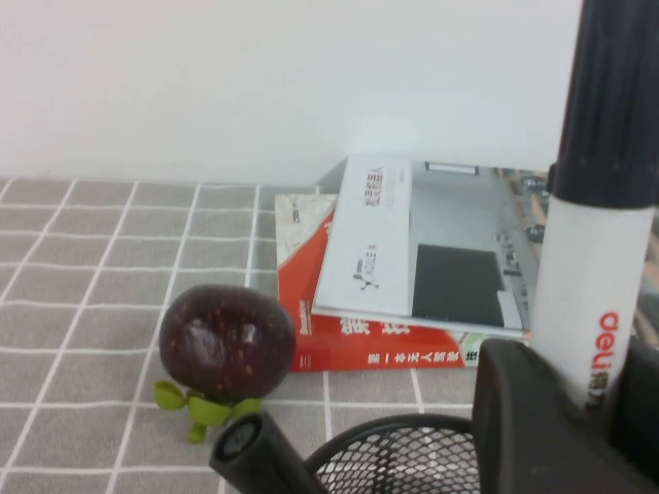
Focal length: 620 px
**Say which is nearer to the lens: the dark round fruit at (x=227, y=345) or point (x=253, y=53).**
dark round fruit at (x=227, y=345)

**Along the viewing direction, how far away is point (x=89, y=21), in inches?**
17.3

**Depth to point (x=477, y=114), please. I need it in inches.**
18.9

**How much deeper does point (x=234, y=221) sit in the image than point (x=498, y=348), in inches?**
14.8

**What's the camera's distance to point (x=64, y=113), in inches?**
19.0

**Now find how far point (x=234, y=221) is from point (x=64, y=113). I need it in inches.**
6.0

**Quick one: depth of point (x=464, y=218), in inches?**
18.0

